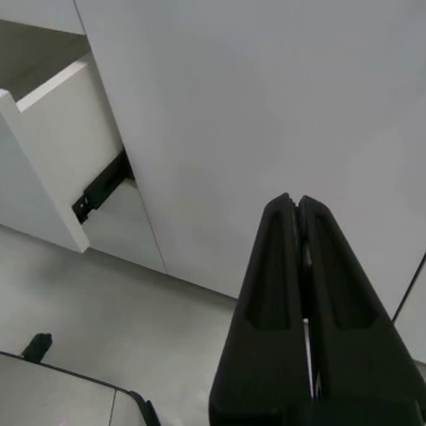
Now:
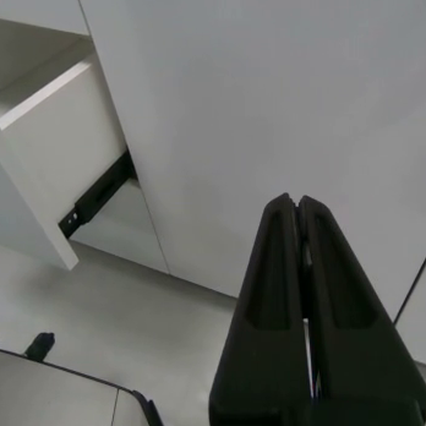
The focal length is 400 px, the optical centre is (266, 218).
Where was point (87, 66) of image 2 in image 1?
[83, 65]
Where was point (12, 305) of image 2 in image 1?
[10, 305]
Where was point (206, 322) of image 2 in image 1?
[205, 323]
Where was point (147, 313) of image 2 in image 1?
[145, 314]
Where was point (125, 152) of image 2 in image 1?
[121, 152]
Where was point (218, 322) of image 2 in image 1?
[218, 322]
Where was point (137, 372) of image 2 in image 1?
[135, 373]
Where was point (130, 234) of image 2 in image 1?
[127, 234]
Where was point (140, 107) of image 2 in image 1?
[135, 106]
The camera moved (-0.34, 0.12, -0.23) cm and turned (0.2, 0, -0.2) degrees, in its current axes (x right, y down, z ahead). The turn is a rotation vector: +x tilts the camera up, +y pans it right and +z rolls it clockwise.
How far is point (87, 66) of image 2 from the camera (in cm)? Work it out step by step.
In image 1: (83, 65)
Lens distortion: small
Corrected for the turn = (83, 65) rotated by (-0.2, 0, 0.2) degrees = (84, 66)
Parallax in x = 84 - 87 = -3 px, too small to triangulate
Estimated depth ≈ 45.6 cm
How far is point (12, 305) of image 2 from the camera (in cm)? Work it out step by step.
In image 1: (10, 305)
Lens distortion: small
Corrected for the turn = (10, 305) rotated by (-0.2, 0, 0.2) degrees = (10, 306)
Parallax in x = 10 - 12 = -2 px, too small to triangulate
Estimated depth ≈ 81.8 cm
